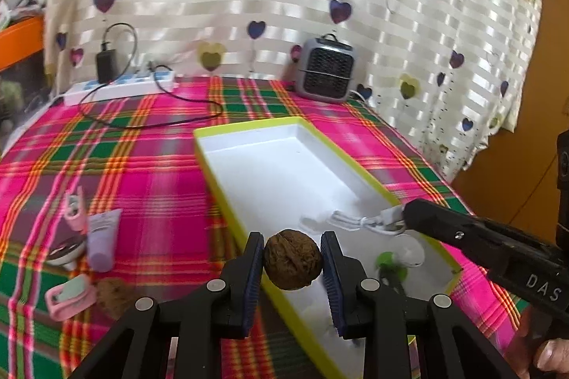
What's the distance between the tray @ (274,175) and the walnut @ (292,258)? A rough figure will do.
7 inches
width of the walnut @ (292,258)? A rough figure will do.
1 inch
